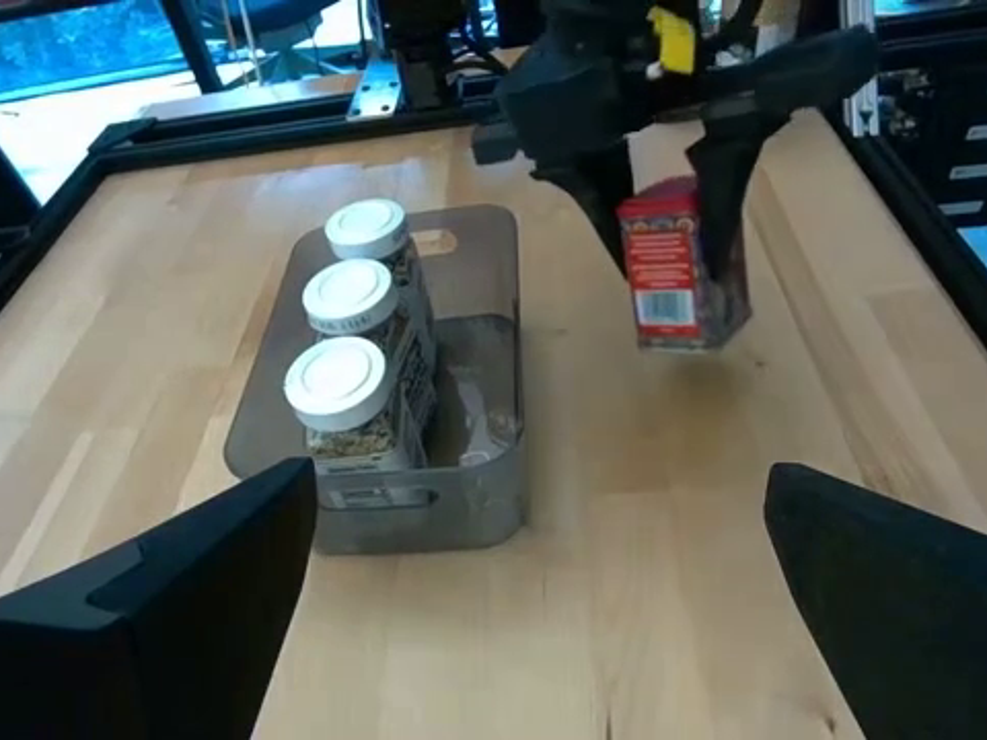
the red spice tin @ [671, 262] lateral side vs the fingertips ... Right
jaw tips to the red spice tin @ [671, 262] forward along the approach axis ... 228 mm
